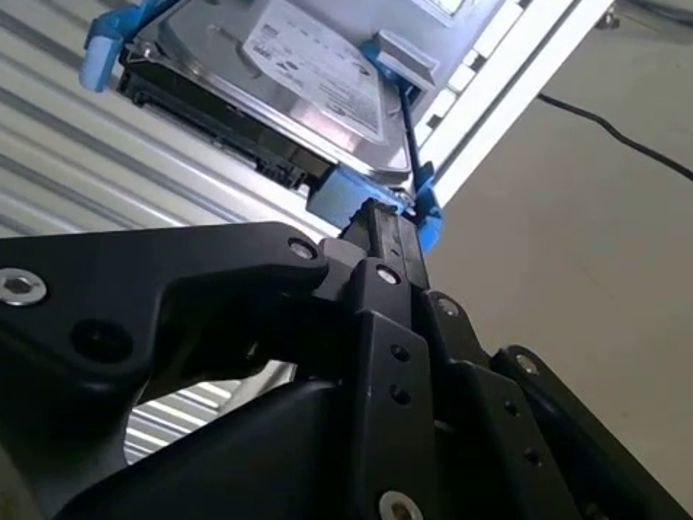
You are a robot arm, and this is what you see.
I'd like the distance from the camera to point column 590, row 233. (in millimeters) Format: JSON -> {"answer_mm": 1366}
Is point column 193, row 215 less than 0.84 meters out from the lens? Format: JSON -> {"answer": true}
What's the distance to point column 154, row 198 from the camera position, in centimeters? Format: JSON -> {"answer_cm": 36.9}
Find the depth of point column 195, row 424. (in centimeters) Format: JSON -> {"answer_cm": 48.2}
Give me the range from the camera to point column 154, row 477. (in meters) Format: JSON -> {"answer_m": 0.065}
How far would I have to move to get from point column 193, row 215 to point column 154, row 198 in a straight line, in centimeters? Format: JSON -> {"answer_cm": 2.6}
